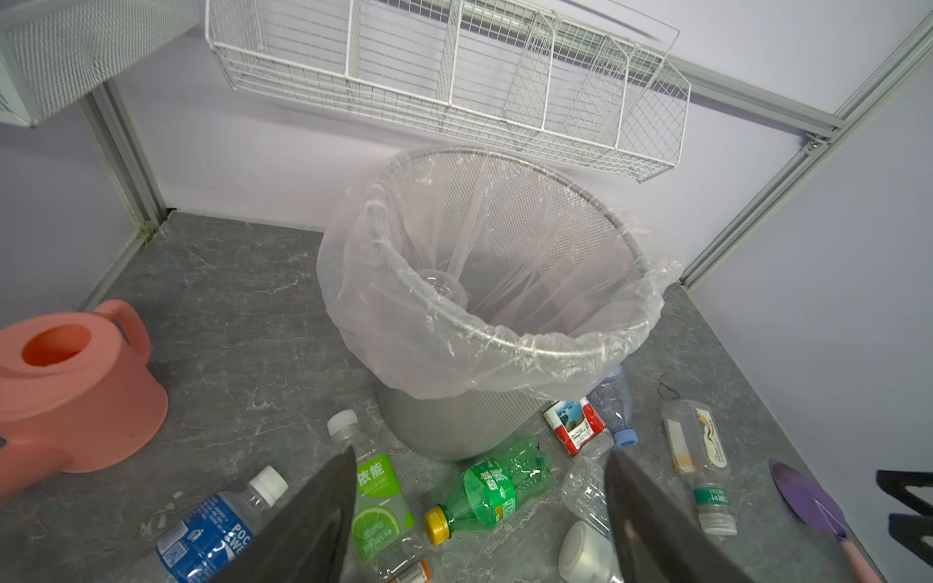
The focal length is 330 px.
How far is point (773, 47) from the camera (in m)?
0.520
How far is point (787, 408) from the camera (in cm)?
64.9
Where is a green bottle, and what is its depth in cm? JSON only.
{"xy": [510, 476], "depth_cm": 37.0}
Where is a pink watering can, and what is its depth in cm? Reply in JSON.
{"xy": [82, 397], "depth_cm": 26.5}
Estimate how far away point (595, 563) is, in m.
0.343
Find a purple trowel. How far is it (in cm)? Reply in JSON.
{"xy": [808, 499], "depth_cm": 51.1}
